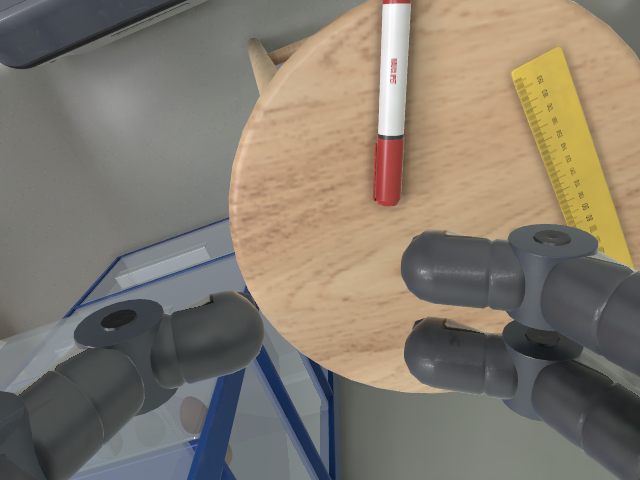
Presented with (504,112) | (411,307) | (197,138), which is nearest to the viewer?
(504,112)

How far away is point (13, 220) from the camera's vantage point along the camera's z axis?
1061 millimetres

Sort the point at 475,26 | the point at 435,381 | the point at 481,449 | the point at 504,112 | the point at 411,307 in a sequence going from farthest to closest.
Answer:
the point at 481,449, the point at 411,307, the point at 504,112, the point at 475,26, the point at 435,381

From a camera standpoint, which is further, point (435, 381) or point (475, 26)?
point (475, 26)

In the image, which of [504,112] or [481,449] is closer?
[504,112]

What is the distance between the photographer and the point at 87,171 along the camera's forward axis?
1.01 metres

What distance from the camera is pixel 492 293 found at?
95 millimetres

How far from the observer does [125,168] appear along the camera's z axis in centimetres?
101.2

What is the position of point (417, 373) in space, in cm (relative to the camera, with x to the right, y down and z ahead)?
(2.2, 3.1, 11.1)

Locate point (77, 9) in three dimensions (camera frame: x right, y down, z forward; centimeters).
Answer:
(-34.1, -32.4, 67.8)

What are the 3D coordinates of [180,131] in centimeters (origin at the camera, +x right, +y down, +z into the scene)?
(-28.3, -22.0, 97.9)

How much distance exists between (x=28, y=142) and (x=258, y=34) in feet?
1.72

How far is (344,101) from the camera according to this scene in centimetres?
32.4

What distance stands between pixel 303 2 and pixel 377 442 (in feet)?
2.66

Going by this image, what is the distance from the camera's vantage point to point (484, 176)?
346mm

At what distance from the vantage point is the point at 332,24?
307 millimetres

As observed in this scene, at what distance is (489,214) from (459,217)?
22 millimetres

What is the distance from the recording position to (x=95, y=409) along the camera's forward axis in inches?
3.45

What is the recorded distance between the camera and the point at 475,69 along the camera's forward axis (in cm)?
31.6

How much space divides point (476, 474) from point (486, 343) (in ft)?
2.48

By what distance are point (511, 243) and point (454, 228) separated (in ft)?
0.91

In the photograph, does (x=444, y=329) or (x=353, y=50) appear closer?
(x=444, y=329)

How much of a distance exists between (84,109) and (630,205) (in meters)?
0.96
